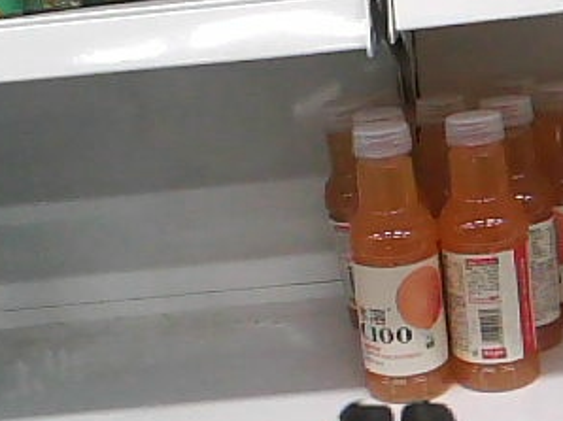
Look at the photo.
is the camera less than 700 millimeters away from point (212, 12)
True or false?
True

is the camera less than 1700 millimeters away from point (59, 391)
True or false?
True

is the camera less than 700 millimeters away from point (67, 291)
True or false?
False

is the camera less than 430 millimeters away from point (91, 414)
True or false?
False

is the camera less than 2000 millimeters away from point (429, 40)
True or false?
True

